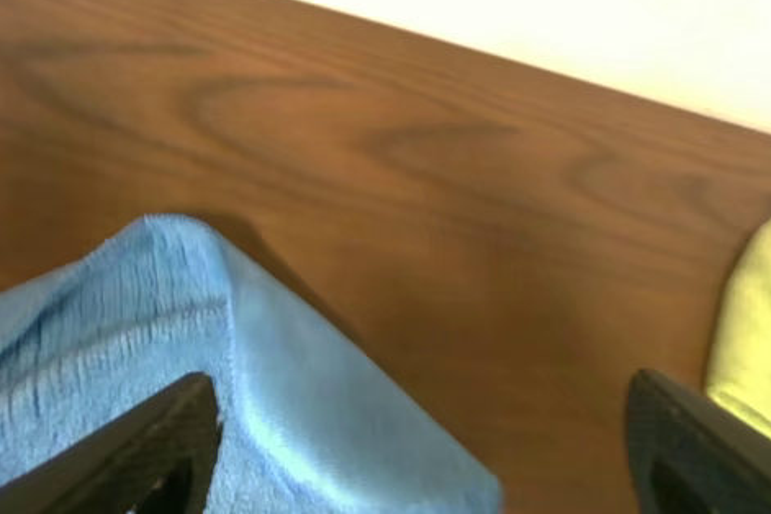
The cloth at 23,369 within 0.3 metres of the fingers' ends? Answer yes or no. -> yes
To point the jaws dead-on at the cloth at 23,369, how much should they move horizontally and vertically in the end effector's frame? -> left by 0.150 metres / down by 0.065 metres
